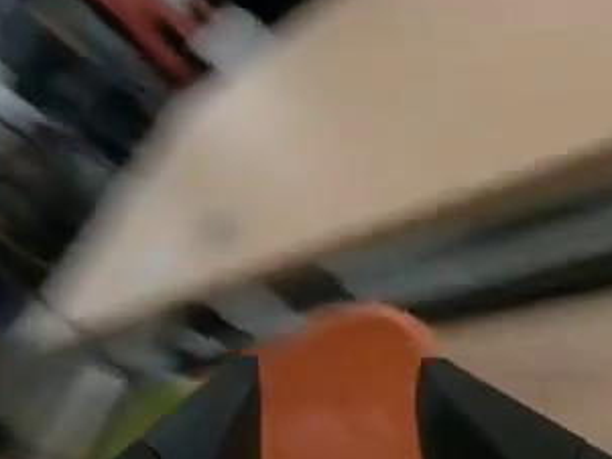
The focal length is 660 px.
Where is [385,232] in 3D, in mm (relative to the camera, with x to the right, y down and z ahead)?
(68, 3, 582)

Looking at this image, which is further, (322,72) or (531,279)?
(322,72)

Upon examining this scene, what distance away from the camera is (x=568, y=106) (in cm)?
48.7

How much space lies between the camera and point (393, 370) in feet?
1.229

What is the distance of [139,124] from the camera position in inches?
160.60

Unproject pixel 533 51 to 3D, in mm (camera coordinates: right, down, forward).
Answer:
(193, -151, 581)

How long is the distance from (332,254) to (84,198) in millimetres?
3578

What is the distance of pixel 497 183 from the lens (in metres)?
0.497

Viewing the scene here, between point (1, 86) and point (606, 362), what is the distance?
3973 mm

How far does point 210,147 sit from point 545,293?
2.965 feet

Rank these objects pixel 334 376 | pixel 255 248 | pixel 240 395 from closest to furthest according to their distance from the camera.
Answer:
pixel 240 395
pixel 334 376
pixel 255 248

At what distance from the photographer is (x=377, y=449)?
14.94 inches

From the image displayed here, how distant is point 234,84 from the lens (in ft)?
4.770

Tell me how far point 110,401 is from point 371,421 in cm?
55.0

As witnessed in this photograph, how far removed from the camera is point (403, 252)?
0.583 metres

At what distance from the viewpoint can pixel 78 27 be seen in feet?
12.696

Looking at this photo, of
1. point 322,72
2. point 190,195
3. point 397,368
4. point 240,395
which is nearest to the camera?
point 240,395

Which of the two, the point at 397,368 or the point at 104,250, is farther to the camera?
the point at 104,250

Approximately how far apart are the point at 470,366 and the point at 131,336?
0.629m

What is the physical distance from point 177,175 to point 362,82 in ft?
1.802

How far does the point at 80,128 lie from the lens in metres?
3.927

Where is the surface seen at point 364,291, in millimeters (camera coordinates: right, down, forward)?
(51, 55, 588)
